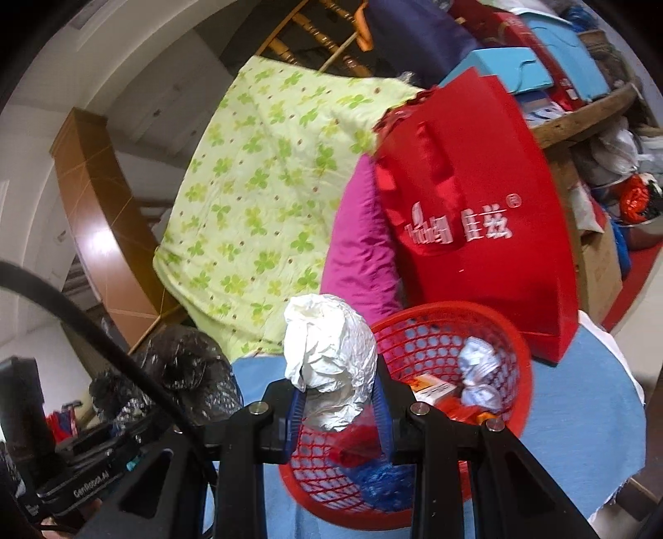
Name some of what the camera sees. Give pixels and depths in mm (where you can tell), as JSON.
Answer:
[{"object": "crumpled white paper wad", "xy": [327, 361], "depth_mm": 99}, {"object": "red mesh basket", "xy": [510, 332]}]

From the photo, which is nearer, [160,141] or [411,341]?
[411,341]

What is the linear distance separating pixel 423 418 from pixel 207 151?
1.429m

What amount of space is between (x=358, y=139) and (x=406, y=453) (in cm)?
68.9

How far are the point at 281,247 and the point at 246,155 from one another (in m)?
0.498

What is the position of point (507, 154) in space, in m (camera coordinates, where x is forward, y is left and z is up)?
(0.169, -0.157, 0.126)

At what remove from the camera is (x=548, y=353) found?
0.219 meters

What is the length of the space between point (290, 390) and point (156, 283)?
4.626 feet

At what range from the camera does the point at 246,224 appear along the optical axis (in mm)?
1110

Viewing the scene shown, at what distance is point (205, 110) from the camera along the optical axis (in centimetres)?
232.8

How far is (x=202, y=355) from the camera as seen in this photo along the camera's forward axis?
17.8 cm

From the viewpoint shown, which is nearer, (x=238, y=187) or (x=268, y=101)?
(x=268, y=101)

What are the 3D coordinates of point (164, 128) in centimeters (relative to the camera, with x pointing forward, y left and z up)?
(201.3, 201.1, 192.6)

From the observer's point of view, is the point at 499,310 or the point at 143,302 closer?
the point at 499,310

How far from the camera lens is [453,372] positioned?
10.96 inches

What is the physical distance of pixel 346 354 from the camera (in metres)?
0.101

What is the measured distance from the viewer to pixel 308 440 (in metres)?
0.230

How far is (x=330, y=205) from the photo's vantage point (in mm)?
841
